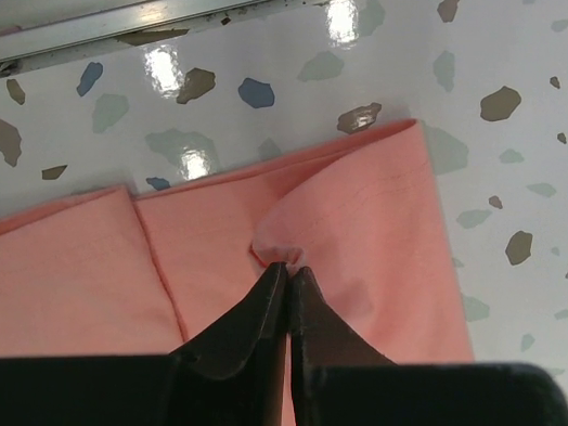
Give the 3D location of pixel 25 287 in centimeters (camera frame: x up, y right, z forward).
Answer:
(-3.5, -12.0, 20.5)

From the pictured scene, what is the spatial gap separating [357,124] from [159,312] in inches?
5.24

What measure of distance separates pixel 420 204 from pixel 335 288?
5.7cm

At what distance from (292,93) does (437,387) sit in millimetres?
162

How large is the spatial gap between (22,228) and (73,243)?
0.072 ft

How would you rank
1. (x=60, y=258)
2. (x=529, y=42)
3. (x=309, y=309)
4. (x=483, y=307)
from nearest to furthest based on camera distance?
(x=309, y=309) < (x=529, y=42) < (x=60, y=258) < (x=483, y=307)

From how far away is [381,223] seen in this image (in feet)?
0.643

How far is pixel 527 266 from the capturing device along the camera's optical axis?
212 millimetres

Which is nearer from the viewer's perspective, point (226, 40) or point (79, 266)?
point (226, 40)

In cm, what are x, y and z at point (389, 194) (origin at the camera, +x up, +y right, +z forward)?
(0.9, 4.9, 19.2)

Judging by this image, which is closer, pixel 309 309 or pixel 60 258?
pixel 309 309

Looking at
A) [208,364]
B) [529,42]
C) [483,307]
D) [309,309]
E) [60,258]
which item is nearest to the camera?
[208,364]

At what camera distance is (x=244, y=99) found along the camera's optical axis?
181 millimetres

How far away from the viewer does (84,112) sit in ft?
0.602

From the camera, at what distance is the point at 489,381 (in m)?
0.032

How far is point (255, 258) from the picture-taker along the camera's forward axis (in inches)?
8.11

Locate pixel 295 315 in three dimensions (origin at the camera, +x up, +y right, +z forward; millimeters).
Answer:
(-24, 3, 98)

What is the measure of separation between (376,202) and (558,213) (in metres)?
0.095

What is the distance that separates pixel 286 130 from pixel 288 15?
1.84 inches

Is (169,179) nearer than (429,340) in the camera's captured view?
Yes

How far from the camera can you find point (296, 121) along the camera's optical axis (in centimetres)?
18.5

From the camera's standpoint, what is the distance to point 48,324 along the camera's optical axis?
21.4 centimetres

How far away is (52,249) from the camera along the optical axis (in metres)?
0.198
